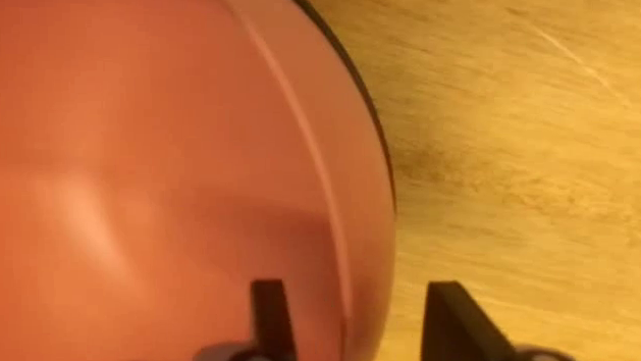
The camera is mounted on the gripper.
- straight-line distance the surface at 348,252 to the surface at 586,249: 13.9 cm
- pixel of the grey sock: not visible
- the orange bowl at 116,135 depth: 25.5 cm
